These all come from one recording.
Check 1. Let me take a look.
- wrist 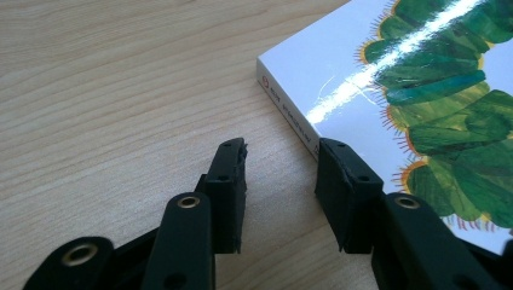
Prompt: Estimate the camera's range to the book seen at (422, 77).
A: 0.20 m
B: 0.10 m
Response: B

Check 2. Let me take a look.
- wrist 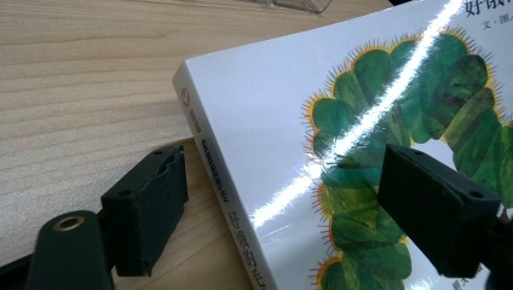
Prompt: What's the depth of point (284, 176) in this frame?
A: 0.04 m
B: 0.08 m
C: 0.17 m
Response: B

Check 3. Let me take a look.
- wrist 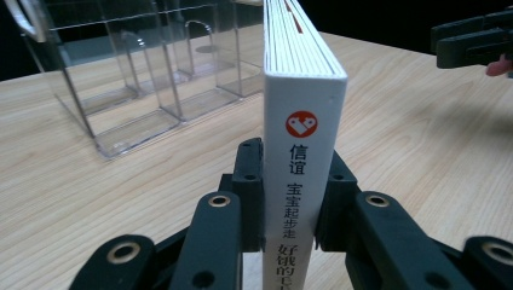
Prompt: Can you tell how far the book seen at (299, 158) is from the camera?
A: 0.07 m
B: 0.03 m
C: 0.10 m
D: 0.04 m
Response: A

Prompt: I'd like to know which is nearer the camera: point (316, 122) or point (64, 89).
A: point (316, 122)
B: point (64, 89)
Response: A

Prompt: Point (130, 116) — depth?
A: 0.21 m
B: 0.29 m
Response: B

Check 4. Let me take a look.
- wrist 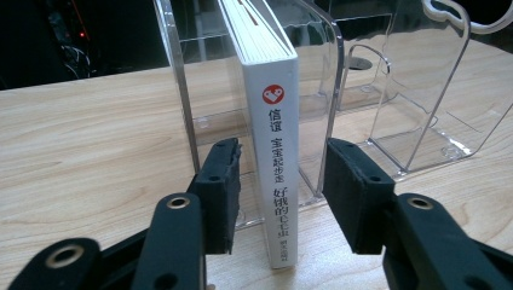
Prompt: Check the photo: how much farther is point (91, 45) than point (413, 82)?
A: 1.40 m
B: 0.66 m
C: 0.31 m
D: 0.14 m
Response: A

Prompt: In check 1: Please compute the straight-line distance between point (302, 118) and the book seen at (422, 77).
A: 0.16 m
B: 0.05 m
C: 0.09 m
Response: B

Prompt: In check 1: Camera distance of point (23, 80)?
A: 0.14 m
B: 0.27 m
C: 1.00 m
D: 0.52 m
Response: A

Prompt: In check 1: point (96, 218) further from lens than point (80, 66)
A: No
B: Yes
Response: A

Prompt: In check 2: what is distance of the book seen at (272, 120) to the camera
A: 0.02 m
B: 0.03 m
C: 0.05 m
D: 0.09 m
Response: D

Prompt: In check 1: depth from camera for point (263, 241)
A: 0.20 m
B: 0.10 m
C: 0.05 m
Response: B

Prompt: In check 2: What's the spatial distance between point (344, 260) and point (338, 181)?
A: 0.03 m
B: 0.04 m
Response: A

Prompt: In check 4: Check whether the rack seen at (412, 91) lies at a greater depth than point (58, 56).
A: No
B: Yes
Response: A

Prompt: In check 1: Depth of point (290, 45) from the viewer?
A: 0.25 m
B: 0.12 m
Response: B

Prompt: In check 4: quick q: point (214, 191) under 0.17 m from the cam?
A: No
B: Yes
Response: B

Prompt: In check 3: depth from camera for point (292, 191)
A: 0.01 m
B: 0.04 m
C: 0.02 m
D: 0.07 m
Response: D

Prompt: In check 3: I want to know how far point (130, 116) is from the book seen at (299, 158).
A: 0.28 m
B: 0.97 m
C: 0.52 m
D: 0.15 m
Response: A

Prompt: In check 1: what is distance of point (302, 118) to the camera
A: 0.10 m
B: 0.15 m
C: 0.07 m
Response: A

